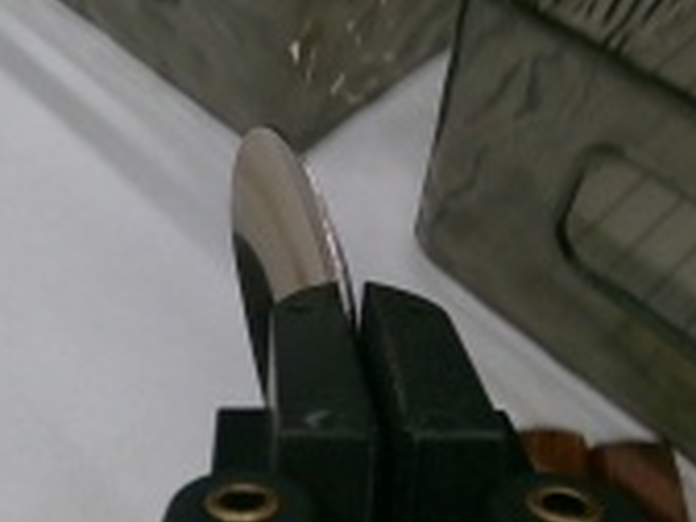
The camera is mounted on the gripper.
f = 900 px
What's the camera's distance to point x=68, y=192?
[A] 38 in [B] 14 in [C] 9 in [D] 23 in
C
Point x=374, y=337 is how far from the camera?
[A] 4 in [B] 8 in
A
Can you tell how much farther the camera is from point x=118, y=151 than from point x=345, y=387?
[A] 10 in [B] 3 in [C] 6 in
C
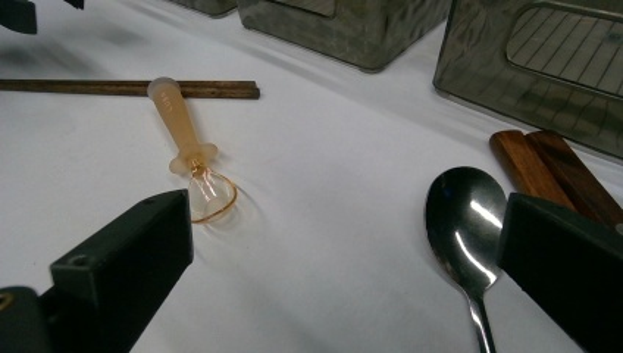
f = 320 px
What's the camera's distance to the translucent orange spoon at pixel x=185, y=152?
[A] 15 in [B] 7 in
B
Point x=31, y=24 is how far from the camera?
[A] 38 in [B] 14 in [C] 23 in [D] 8 in
D
Can you tell how much farther the camera is from point x=482, y=153 than from point x=528, y=250?
[A] 7 in [B] 27 in [C] 14 in [D] 4 in
D
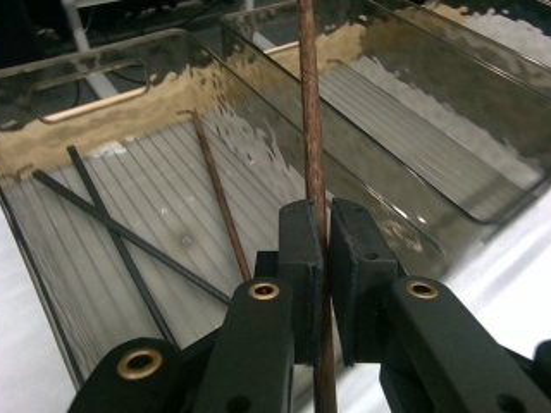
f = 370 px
What's the camera's distance to point x=12, y=55?
[A] 47 in [B] 15 in [C] 84 in [D] 27 in
A
The brown chopstick at pixel x=310, y=112 is how far from the camera?
[A] 7 in [B] 5 in
B
